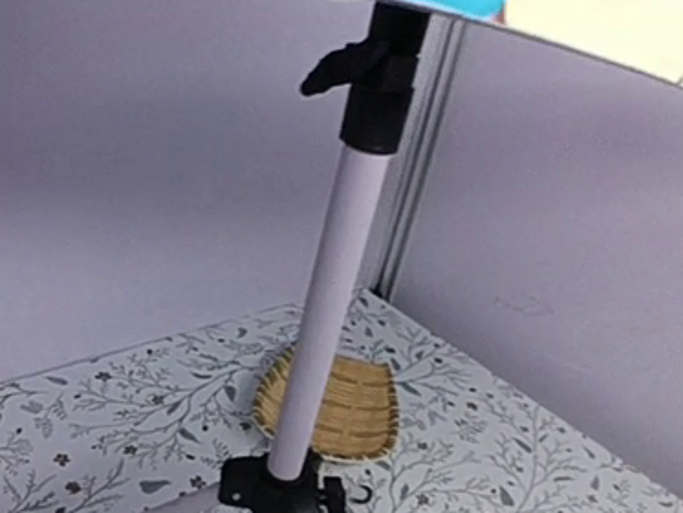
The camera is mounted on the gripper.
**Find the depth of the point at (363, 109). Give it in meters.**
around 0.230 meters

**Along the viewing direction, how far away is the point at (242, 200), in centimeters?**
around 78.9 centimeters

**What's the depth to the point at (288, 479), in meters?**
around 0.315 meters

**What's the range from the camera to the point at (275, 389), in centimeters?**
around 72.9 centimeters

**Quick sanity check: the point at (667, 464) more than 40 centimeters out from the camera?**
yes

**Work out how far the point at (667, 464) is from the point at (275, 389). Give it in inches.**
around 22.8 inches

